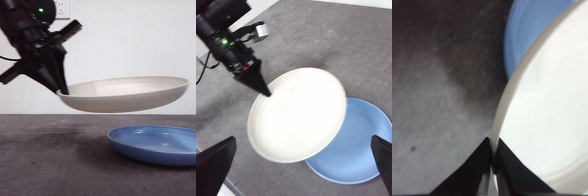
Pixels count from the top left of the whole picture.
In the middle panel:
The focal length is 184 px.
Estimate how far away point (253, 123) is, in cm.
35.5
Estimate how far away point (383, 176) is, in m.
0.11
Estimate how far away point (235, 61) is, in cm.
31.6
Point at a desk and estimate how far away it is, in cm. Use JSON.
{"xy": [381, 53], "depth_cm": 55.3}
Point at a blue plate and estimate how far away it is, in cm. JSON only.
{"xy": [361, 155], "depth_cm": 37.8}
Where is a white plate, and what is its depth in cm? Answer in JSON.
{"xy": [295, 114], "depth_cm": 35.4}
